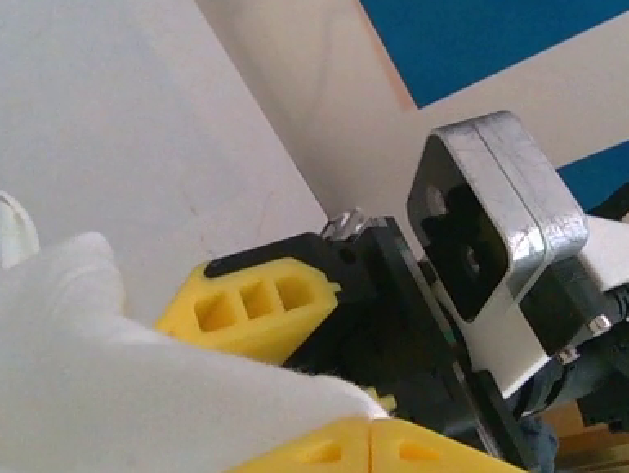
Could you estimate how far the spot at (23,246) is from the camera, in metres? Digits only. 0.364
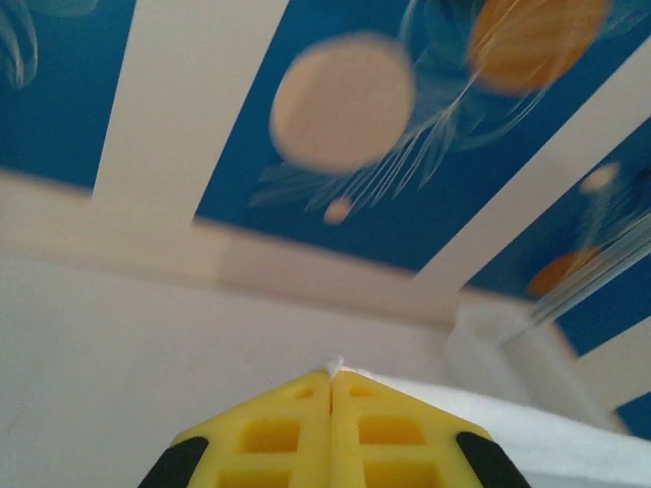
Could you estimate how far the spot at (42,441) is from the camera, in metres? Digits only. 0.405
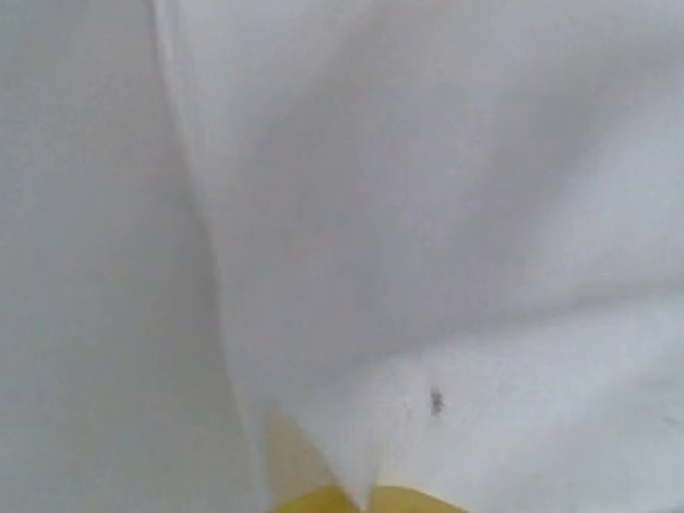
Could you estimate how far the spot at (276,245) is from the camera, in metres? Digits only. 0.303
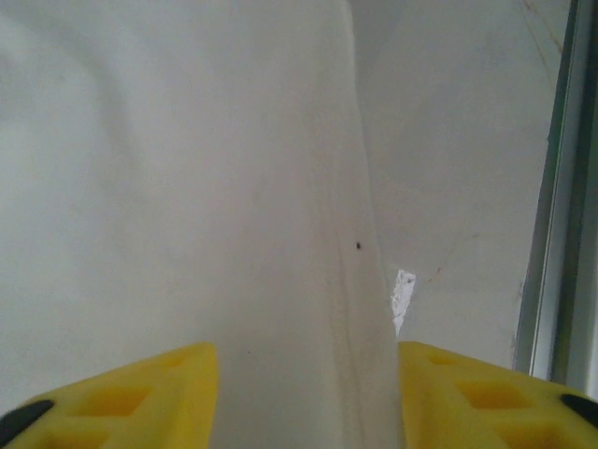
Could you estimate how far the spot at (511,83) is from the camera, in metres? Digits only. 0.175
